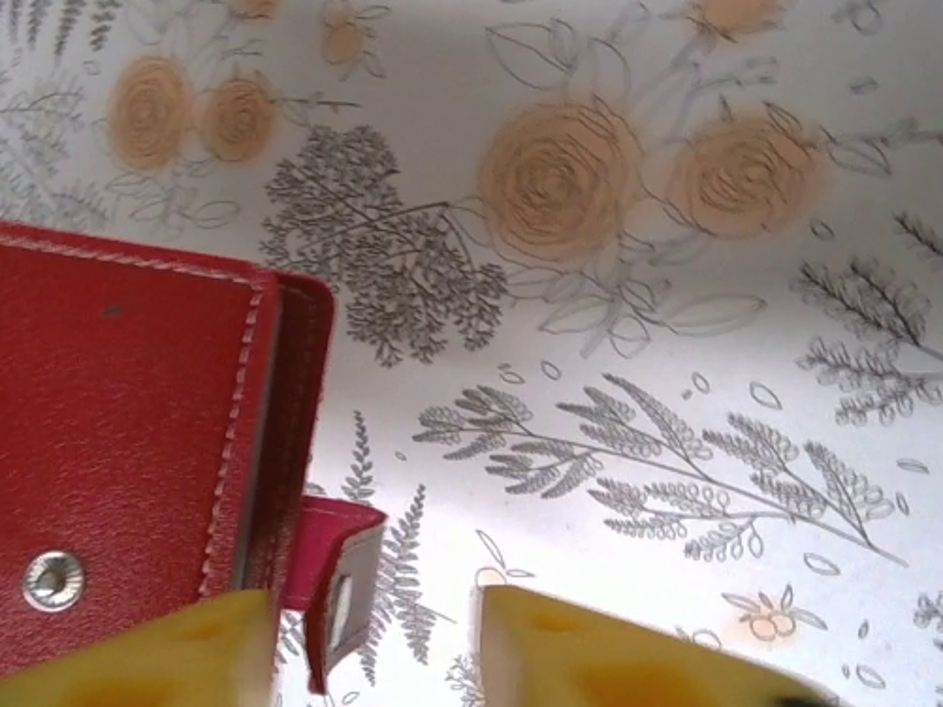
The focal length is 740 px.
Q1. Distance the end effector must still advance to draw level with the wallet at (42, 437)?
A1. 2.6 cm

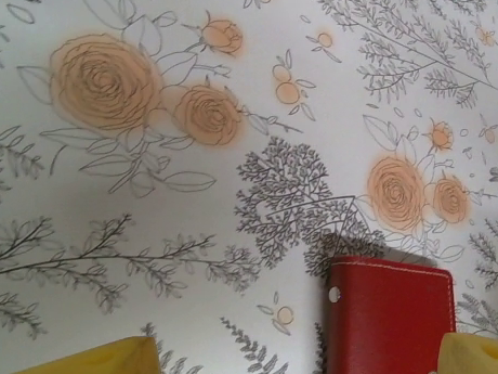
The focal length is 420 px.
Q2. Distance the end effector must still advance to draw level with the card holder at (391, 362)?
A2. 6.2 cm

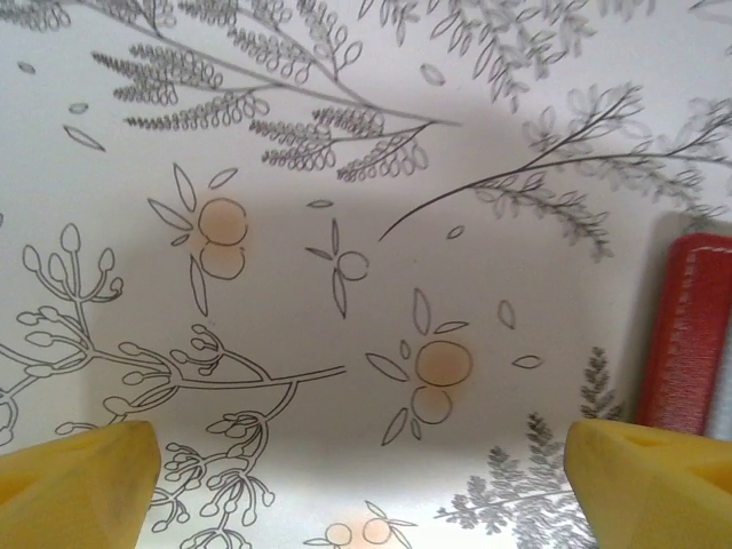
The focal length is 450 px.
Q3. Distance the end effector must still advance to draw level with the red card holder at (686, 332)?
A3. 1.1 cm

